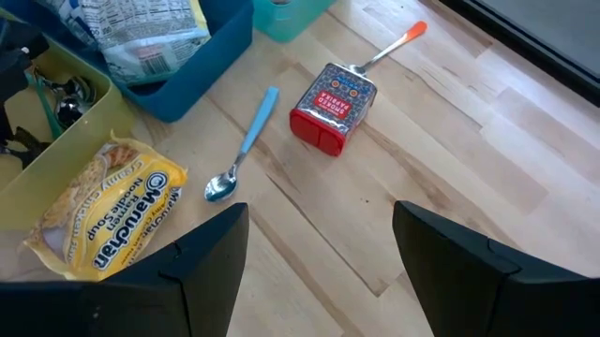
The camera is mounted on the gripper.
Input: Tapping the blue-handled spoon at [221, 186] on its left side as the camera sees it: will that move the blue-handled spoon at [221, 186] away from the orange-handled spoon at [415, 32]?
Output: no
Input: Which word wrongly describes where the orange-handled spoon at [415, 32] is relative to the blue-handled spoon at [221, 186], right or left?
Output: left
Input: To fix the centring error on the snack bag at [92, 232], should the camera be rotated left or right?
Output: left
